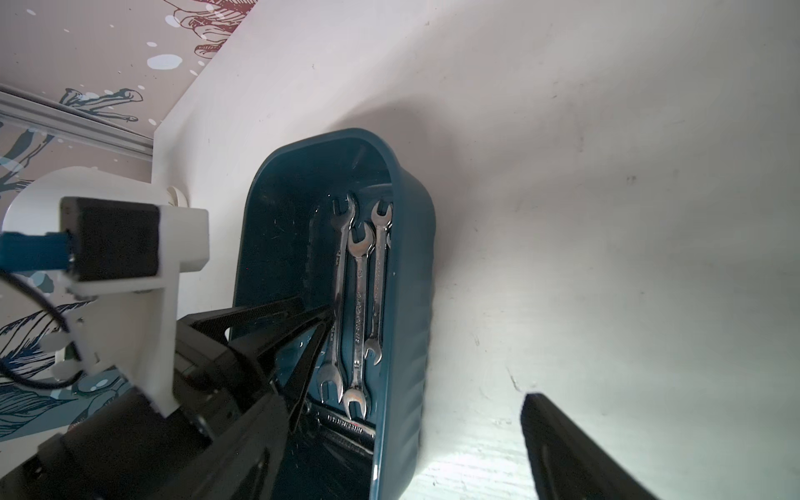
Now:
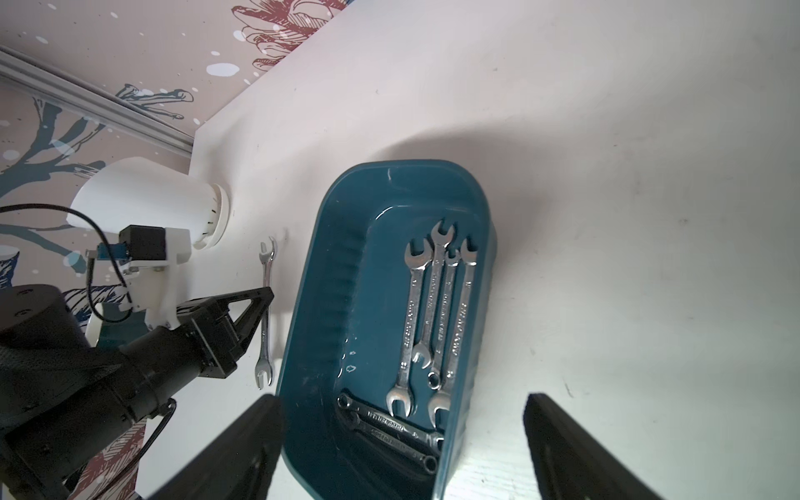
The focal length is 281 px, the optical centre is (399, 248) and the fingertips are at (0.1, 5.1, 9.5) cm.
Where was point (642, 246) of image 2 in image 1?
[586, 213]
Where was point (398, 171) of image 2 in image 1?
[319, 151]
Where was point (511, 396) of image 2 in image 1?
[456, 392]
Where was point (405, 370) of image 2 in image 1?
[359, 368]
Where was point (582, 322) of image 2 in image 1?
[525, 305]
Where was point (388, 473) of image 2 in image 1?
[347, 480]
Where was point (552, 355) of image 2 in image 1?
[497, 344]
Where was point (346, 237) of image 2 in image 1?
[286, 231]
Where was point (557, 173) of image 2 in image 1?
[494, 139]
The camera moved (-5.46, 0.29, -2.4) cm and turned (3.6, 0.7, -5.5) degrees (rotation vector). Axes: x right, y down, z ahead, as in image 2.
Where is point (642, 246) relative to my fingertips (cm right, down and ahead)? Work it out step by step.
Match in image 1: (586, 213)
Lens distortion: small
With the camera's turn undone = (586, 213) rotated by (-3.6, -0.7, 5.5) degrees = (582, 249)
Parallax in x = 582 - 642 = -60 px
Pixels from centre = 582 - 399 = 183 px
Depth = (focal length * move right - pixels from centre * move ahead) / parallax = (281 * (-5.46) - 183 * (-2.4)) / (-60) = (-1534.26 - (-439.2)) / (-60) = -1095.06 / (-60) = 18.3 cm
Right of the camera = (x - centre x) * depth / focal length = (642 - 399) * 18.3 / 281 = 15.8 cm
Down from the camera = (y - centre y) * depth / focal length = (246 - 248) * 18.3 / 281 = -0.1 cm
Offset = (right, down, depth) - fingertips = (15.8, -0.1, 18.3) - (0.1, 5.1, 9.5) = (15.7, -5.2, 8.8) cm
Between the fingers? no
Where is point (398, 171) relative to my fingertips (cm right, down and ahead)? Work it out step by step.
Match in image 1: (319, 151)
Lens distortion: small
With the camera's turn undone = (319, 151) rotated by (-3.6, -0.7, 5.5) degrees = (326, 163)
Parallax in x = 326 - 398 = -72 px
Pixels from centre = 326 - 399 = -73 px
Depth = (focal length * move right - pixels from centre * move ahead) / parallax = (281 * (-5.46) - (-73) * (-2.4)) / (-72) = (-1534.26 - 175.2) / (-72) = -1709.46 / (-72) = 23.7 cm
Right of the camera: about -0.1 cm
Down from the camera: about -6.1 cm
Offset = (right, down, depth) - fingertips = (-0.1, -6.1, 23.7) - (0.1, 5.1, 9.5) = (-0.2, -11.2, 14.2) cm
Between the fingers? no
